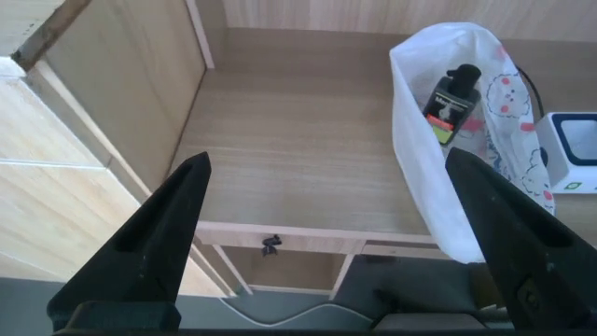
[INFO] greater camera distance (the bag at column 424, row 160, pixel column 403, row 47): pixel column 403, row 47
[INFO] estimated depth of pixel column 389, row 181: 18 inches
[INFO] camera-to-pixel column 546, row 309 distance: 3 inches
[INFO] the bag at column 424, row 160 ↔ pixel column 399, row 189 distance: 3 inches
[INFO] spatial distance pixel column 546, row 309 to pixel column 146, row 64: 17 inches
[INFO] camera range to pixel column 410, row 157: 16 inches
[INFO] pixel column 146, row 64 distance from viewpoint: 16 inches
